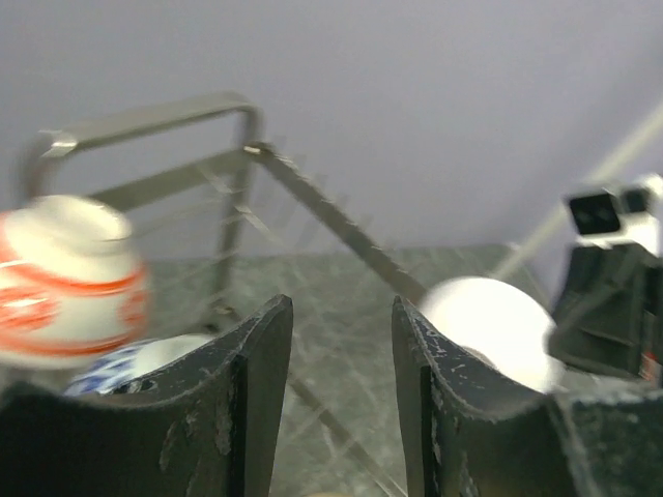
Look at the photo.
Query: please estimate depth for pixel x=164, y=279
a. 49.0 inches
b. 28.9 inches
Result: b
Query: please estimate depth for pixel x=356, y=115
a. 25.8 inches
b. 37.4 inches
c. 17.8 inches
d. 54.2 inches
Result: a
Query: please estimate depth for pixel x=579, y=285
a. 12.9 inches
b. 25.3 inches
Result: a
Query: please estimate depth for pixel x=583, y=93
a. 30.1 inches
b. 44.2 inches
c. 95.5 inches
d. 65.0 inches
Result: a
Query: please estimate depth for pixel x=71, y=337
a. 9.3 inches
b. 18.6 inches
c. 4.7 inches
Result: a
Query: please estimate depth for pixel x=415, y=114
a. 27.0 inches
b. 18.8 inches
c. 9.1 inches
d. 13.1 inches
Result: a
